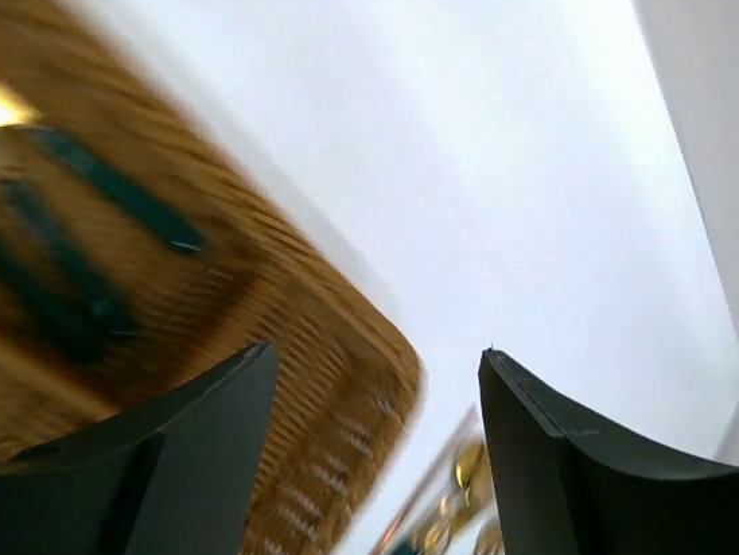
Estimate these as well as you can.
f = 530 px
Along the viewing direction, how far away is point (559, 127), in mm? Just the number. 428
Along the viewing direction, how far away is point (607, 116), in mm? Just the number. 467
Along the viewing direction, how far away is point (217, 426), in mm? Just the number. 104
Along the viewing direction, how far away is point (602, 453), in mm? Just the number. 72
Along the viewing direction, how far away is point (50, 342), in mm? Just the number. 234
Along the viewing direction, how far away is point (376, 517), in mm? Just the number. 376
